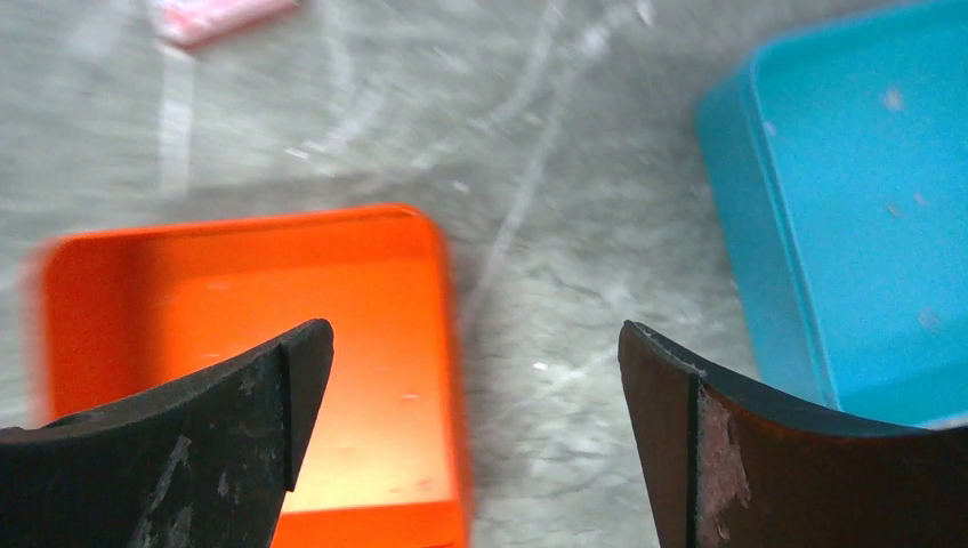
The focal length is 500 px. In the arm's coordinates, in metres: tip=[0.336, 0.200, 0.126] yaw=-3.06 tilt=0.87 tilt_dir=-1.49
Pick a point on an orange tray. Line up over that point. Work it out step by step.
Orange tray: at (166, 297)
Spot straight below the gripper: (483, 305)
Gap right in the picture ≈ -0.177 m
Gap up in the picture ≈ 0.004 m
Picture right, in the arm's axes = (cos(yaw), sin(yaw)) = (cos(-3.06), sin(-3.06)) = (-0.997, -0.082)
Picture up, in the arm's axes = (-sin(yaw), cos(yaw)) = (0.082, -0.997)
Move = gap right × picture right + gap up × picture up = -0.177 × (-0.997, -0.082) + 0.004 × (0.082, -0.997) = (0.177, 0.011) m
New position = tip + move = (0.336, 0.200) + (0.177, 0.011) = (0.513, 0.211) m
Distance to move = √(0.177² + 0.011²) = 0.177 m
Lined up to begin with (within 0.02 m)? 0.177 ≥ 0.02, so no
